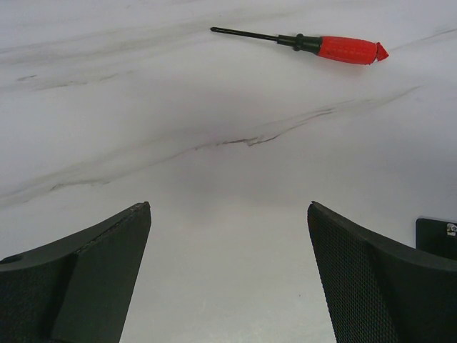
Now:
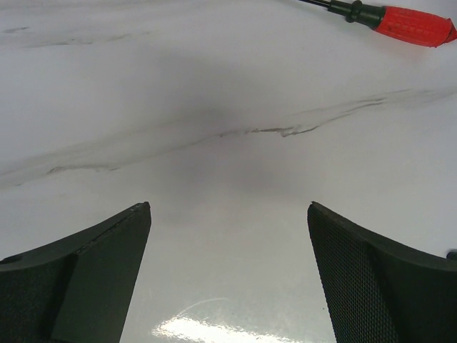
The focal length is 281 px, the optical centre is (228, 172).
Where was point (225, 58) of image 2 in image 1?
[196, 86]
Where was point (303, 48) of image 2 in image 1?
[261, 73]
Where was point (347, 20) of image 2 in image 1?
[294, 49]
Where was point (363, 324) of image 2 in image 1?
on the gripper
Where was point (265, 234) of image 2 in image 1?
[241, 230]
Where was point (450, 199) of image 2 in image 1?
[402, 188]
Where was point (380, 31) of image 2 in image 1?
[322, 55]
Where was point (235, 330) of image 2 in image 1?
[221, 320]
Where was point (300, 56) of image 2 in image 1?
[259, 80]
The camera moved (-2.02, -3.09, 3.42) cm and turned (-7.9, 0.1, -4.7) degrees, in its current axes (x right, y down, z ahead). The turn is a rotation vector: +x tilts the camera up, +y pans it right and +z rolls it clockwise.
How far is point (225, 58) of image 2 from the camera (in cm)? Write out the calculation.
In image 1: (196, 86)
Lens distortion: small
Without the rotation = (196, 86) rotated by (7.9, -0.1, 4.7) degrees = (203, 39)
Disparity in x = 203 - 225 = -22 px
Pixels from centre = 203 - 228 = -25 px
Depth = (focal length * move right - pixels from centre * move ahead) / disparity = (281 * (-2.02) - (-25) * 3.42) / (-22) = (-567.62 - (-85.5)) / (-22) = -482.12 / (-22) = 21.9 cm
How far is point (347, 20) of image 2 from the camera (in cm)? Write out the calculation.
In image 1: (294, 49)
Lens distortion: small
Without the rotation = (294, 49) rotated by (7.9, -0.1, 4.7) degrees = (311, 6)
Disparity in x = 311 - 347 = -36 px
Pixels from centre = 311 - 228 = 83 px
Depth = (focal length * move right - pixels from centre * move ahead) / disparity = (281 * (-2.02) - 83 * 3.42) / (-36) = (-567.62 - 283.86) / (-36) = -851.48 / (-36) = 23.7 cm
